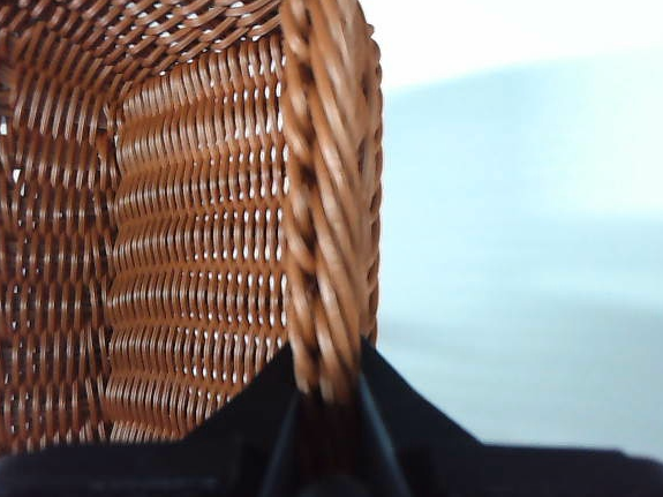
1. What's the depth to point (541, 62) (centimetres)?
33.5
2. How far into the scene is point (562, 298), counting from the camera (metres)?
0.277
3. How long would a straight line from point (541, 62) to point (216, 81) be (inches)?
8.9
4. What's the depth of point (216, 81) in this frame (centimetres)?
20.8
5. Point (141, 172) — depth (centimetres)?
23.7
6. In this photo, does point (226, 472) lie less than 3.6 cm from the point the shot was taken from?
No.
